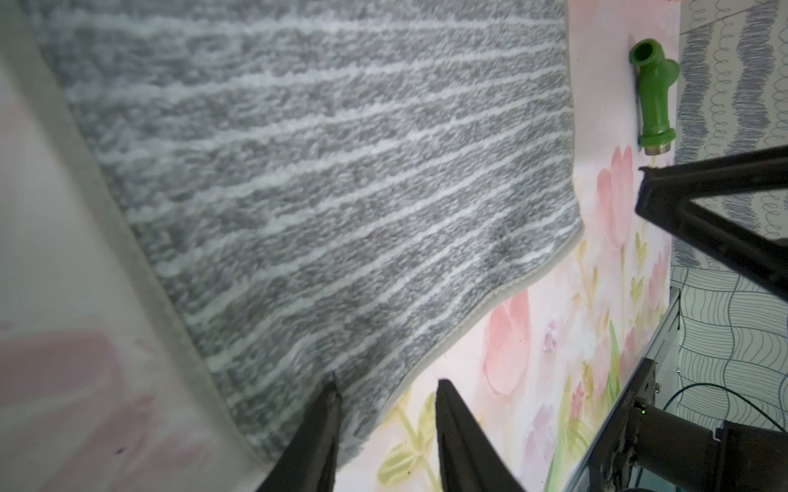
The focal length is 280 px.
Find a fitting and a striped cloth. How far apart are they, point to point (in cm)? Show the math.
Fitting: pixel (658, 77), depth ~ 26.2 cm
Striped cloth: pixel (332, 151), depth ~ 8.8 cm
Offset in the image plane ~ 29.8 cm
Depth offset = 26.2 - 8.8 = 17.4 cm
Distance = sqrt(offset in the image plane**2 + depth offset**2) = sqrt(29.8**2 + 17.4**2) = 34.5 cm
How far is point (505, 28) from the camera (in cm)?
13.3
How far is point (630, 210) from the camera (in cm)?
29.4
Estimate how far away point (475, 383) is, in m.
0.153
